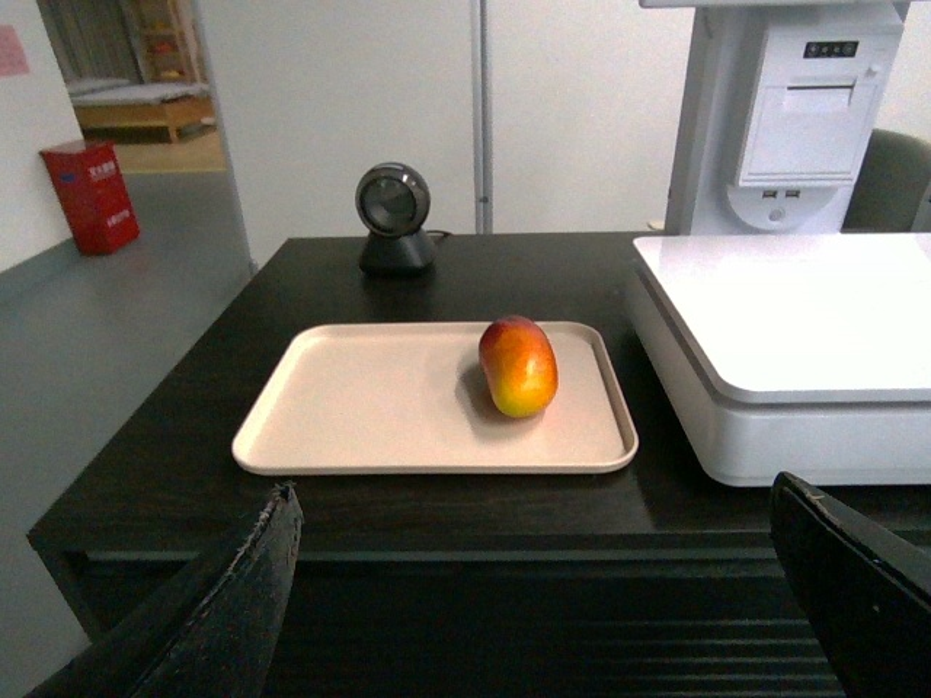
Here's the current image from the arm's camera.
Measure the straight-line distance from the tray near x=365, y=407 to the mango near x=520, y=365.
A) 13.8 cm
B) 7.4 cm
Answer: A) 13.8 cm
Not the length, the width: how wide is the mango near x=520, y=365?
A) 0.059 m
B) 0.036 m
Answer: A) 0.059 m
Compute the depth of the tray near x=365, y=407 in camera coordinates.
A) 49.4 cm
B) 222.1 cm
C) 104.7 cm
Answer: A) 49.4 cm
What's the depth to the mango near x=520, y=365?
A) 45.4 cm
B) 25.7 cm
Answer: A) 45.4 cm
